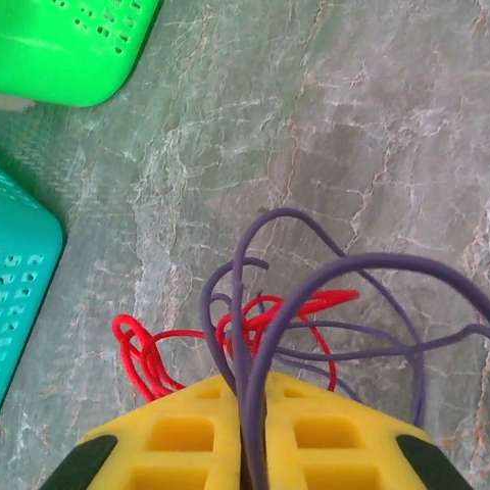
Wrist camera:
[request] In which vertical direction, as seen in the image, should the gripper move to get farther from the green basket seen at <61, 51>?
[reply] down
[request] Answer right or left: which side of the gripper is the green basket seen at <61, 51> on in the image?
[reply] left
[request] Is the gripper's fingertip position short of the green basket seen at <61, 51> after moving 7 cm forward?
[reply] yes
